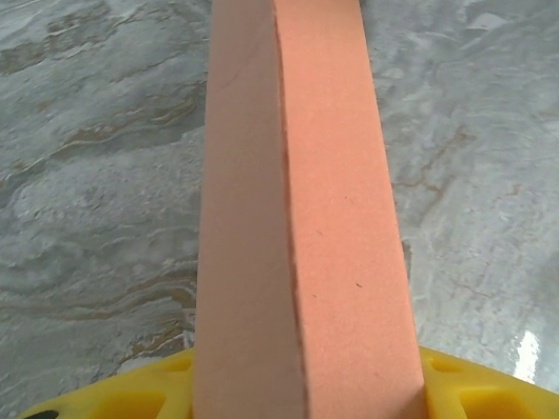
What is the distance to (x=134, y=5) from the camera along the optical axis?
13.16 inches

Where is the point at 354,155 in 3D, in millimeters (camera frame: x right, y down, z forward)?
(15, -11, 84)

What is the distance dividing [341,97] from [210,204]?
36mm

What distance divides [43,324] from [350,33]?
19.8cm

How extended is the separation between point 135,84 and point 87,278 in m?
0.141

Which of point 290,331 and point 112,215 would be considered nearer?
point 290,331

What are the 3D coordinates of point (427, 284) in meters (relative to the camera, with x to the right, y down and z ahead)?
(0.080, 0.041, 0.219)

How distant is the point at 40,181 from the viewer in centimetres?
24.9

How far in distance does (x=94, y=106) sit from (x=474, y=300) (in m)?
0.262

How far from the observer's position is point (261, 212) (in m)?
0.077

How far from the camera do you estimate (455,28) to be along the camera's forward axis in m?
0.330

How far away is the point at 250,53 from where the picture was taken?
3.62 inches

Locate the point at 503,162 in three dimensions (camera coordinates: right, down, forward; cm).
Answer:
(14.6, -3.1, 26.1)

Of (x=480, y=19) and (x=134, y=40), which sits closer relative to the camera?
(x=134, y=40)

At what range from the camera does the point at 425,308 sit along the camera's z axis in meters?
0.212

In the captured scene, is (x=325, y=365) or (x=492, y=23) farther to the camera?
(x=492, y=23)

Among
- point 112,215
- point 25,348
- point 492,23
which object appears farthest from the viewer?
point 492,23

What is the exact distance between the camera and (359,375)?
6.6cm

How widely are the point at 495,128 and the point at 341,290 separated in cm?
25.7

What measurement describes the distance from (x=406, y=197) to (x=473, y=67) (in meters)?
0.137

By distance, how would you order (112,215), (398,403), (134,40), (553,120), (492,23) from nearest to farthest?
1. (398,403)
2. (112,215)
3. (553,120)
4. (134,40)
5. (492,23)

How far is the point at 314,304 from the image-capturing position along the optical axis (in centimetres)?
6.8

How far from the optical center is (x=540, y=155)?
265mm
